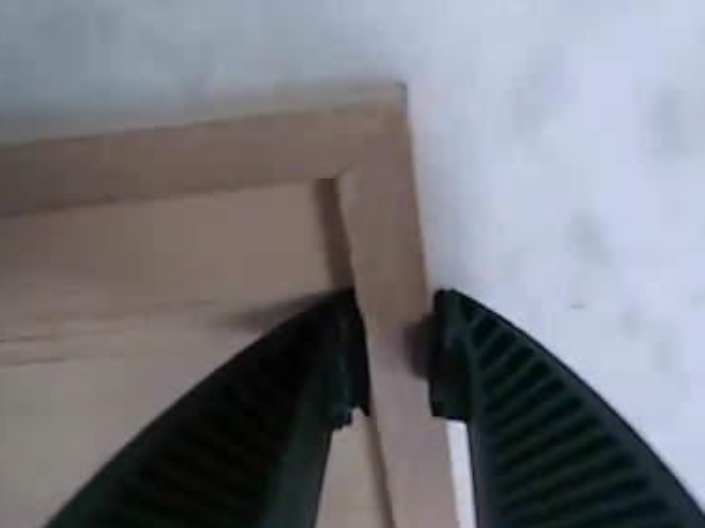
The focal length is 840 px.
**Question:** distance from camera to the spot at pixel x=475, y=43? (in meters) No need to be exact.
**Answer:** 0.12

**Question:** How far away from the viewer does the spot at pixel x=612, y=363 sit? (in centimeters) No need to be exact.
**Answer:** 15

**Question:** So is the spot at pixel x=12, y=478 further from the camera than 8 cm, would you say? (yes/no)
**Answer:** yes

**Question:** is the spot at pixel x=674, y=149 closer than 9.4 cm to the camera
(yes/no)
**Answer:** no

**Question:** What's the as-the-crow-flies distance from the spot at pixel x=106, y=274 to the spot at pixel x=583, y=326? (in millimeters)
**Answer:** 80

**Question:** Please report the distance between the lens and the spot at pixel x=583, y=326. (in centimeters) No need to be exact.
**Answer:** 14

